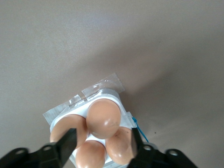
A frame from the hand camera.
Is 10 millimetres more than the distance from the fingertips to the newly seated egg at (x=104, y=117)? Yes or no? No.
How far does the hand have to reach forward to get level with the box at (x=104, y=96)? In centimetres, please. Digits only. 0.9
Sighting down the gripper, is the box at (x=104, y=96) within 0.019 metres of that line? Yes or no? No.
